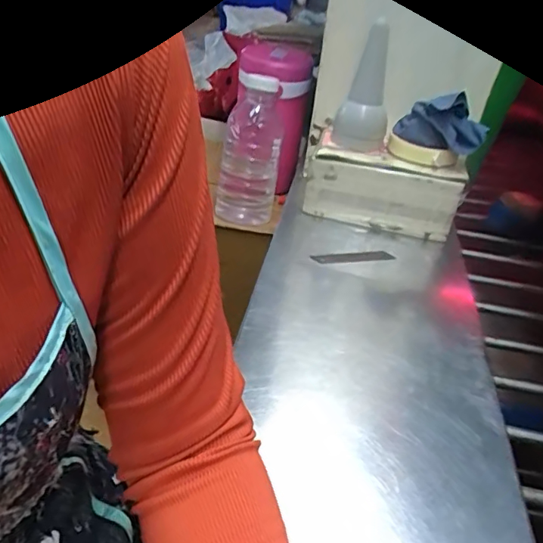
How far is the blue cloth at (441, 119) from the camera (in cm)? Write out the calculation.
Endpoints: (392, 129), (489, 130)
Physical size ≈ 11.4 cm
Size in pixels = sqrt((489 - 392)^2 + (130 - 129)^2) = 97 px
Focal length ≈ 520 px
Depth = focal length * physical size / size in pixels = 520 * 11.4 / 97 = 61.1 cm
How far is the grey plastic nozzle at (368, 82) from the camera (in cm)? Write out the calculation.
Endpoints: (381, 18), (362, 152)
Physical size ≈ 16.3 cm
Size in pixels = sqrt((381 - 362)^2 + (152 - 18)^2) = 135 px
Depth = focal length * physical size / size in pixels = 520 * 16.3 / 135 = 62.8 cm
